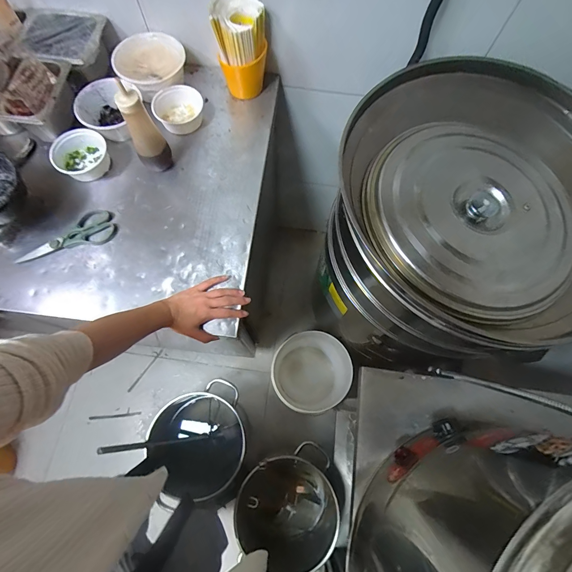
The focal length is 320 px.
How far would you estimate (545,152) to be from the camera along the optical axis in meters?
0.71

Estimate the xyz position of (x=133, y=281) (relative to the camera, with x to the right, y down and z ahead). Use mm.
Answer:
(-317, -10, 655)

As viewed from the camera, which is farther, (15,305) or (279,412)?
(279,412)

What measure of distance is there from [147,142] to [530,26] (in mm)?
880

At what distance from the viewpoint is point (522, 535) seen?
0.831ft

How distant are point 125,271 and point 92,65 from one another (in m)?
0.57

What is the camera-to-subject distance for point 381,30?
974 millimetres

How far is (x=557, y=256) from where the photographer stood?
610 millimetres

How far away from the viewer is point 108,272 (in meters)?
0.65

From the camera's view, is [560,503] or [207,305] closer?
[560,503]

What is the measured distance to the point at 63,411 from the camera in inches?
50.29

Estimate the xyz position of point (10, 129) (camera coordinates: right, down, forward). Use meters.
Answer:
(-0.685, -0.391, 0.787)

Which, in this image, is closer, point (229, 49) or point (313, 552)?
point (229, 49)

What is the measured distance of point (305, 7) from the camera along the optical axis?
851 mm

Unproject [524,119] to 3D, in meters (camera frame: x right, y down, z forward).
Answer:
(0.531, -0.370, 0.704)

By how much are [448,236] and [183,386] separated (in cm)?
120.7

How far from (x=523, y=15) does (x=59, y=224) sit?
1.10 metres

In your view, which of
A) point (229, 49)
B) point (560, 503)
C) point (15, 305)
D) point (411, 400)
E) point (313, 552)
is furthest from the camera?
point (313, 552)

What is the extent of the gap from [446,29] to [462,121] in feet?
0.63

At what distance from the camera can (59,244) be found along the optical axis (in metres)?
0.68

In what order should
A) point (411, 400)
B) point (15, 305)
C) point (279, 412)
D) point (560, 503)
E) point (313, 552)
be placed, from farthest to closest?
1. point (279, 412)
2. point (313, 552)
3. point (15, 305)
4. point (411, 400)
5. point (560, 503)

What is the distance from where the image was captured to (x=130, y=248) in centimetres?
67.0

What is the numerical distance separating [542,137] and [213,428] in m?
1.28
